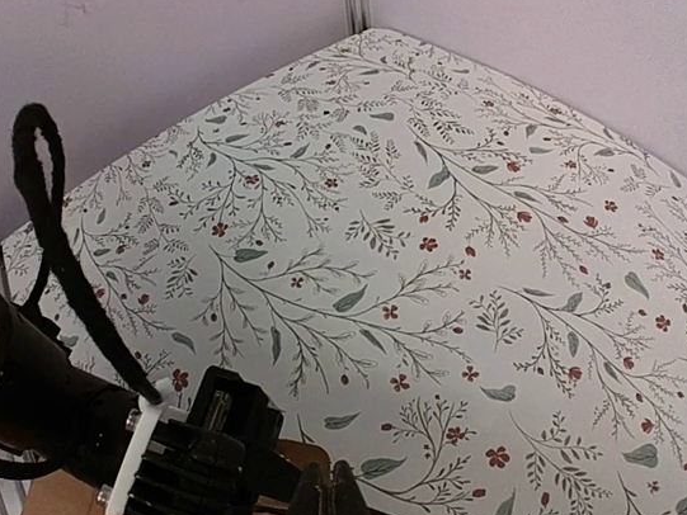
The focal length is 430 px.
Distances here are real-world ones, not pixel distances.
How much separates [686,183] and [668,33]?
181 mm

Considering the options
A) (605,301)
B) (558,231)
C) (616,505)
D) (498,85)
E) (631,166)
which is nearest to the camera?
(616,505)

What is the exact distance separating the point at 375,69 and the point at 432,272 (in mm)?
370

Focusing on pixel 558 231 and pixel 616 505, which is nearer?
pixel 616 505

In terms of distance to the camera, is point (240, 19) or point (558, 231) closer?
point (558, 231)

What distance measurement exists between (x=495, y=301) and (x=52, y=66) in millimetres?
585

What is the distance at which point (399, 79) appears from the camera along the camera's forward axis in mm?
577

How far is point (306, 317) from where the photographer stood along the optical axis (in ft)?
1.175

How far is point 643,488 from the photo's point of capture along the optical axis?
0.781 ft

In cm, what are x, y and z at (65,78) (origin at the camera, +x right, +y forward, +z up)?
(-36.6, 45.6, 23.9)

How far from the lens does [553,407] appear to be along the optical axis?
0.950 ft

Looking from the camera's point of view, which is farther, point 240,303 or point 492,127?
point 492,127

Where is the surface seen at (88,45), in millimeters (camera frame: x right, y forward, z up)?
(-333, 453, 281)

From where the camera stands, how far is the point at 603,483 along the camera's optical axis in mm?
247

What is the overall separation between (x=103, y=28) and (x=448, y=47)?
20.24 inches

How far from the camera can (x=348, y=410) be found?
30.7 centimetres

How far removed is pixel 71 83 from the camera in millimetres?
467

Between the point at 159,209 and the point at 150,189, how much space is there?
0.044 meters

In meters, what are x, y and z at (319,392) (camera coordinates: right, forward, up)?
(-0.018, 0.317, -0.102)

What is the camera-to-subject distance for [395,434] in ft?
0.960

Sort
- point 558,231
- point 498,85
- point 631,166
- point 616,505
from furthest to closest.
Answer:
1. point 498,85
2. point 631,166
3. point 558,231
4. point 616,505

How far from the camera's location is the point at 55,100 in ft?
1.520

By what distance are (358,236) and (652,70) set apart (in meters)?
0.405
